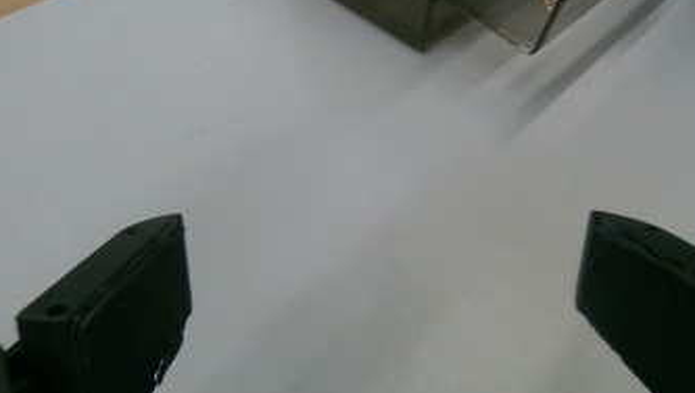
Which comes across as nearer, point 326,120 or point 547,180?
point 547,180

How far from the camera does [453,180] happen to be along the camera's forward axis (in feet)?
0.729

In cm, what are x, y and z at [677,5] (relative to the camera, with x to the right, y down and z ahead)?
(22.0, -12.8, 30.9)

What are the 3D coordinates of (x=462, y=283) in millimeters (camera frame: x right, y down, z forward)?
(48, 37, 191)

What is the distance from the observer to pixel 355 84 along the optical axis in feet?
0.855

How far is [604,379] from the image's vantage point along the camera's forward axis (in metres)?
0.169

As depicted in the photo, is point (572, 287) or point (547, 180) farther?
point (547, 180)

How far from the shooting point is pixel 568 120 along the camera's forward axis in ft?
0.811

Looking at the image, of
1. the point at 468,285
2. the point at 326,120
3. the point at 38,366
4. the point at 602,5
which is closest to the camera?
the point at 38,366

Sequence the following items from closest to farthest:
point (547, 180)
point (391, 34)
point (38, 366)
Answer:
1. point (38, 366)
2. point (547, 180)
3. point (391, 34)

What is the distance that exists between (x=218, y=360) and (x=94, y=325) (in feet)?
0.389

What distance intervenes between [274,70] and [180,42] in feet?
0.215

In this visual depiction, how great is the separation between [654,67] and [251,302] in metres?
0.266

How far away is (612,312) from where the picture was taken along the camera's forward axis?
0.085 metres

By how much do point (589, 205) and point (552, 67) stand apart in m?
0.099

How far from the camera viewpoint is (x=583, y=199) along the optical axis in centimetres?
21.7

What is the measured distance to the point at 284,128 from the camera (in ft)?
0.789

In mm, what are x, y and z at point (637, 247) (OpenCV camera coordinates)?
(50, 9, 79)

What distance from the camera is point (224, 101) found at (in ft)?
0.824

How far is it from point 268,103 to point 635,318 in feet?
0.684

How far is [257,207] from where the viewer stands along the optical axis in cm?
21.1

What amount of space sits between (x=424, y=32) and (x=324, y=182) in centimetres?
11.1

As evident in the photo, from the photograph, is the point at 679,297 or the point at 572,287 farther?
the point at 572,287
